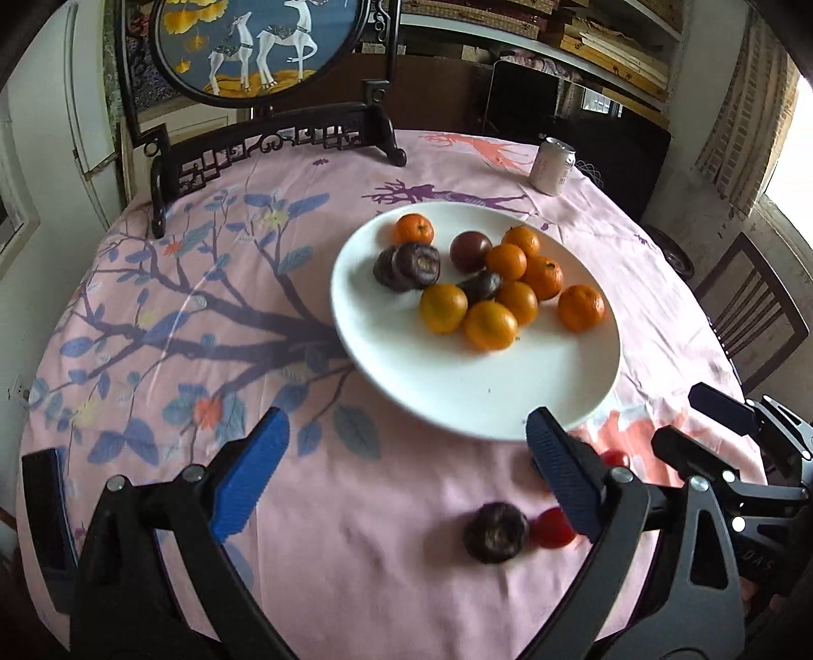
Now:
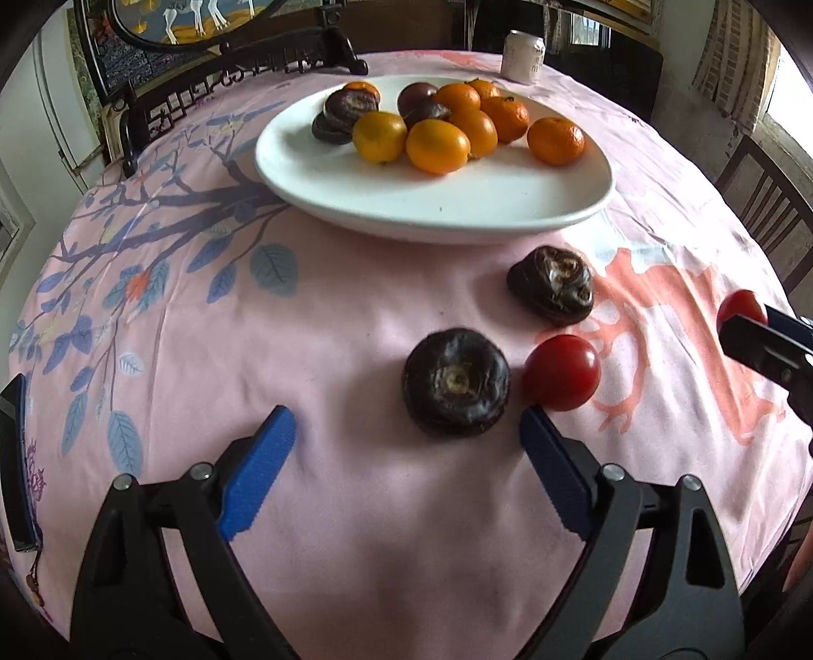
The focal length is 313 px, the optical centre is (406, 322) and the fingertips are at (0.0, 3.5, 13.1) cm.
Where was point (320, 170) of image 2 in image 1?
[387, 329]
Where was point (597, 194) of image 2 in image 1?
[609, 379]
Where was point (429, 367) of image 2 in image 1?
[485, 528]
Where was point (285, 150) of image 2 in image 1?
[353, 296]
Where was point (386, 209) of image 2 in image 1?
[449, 393]
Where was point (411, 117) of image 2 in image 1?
[469, 286]
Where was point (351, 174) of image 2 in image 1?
[415, 339]
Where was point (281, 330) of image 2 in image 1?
[371, 489]
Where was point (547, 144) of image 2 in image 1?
[574, 316]
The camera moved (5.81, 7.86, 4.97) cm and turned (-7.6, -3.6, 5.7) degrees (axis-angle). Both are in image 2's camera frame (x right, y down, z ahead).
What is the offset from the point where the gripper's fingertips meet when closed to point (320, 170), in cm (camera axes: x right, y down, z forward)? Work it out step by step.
Match in image 1: (387, 329)
Lens distortion: too large to triangulate
Estimated depth ≈ 19.2 cm
Right of the camera ≈ -6.0 cm
Down from the camera ≈ -10.5 cm
From the fingertips = (right, down, depth) − fingertips = (-6.0, -10.5, 19.2) − (0.0, 3.5, 13.1) = (-6.0, -14.0, 6.1) cm
Would the fingertips close on that exact spot? no
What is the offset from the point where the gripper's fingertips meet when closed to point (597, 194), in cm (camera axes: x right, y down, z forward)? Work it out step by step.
Match in image 1: (609, 379)
Lens distortion: too large to triangulate
Estimated depth ≈ 15.2 cm
Right of the camera ≈ 11.6 cm
Down from the camera ≈ -7.7 cm
From the fingertips = (right, down, depth) − fingertips = (11.6, -7.7, 15.2) − (0.0, 3.5, 13.1) = (11.6, -11.2, 2.1) cm
Would the fingertips close on that exact spot? no
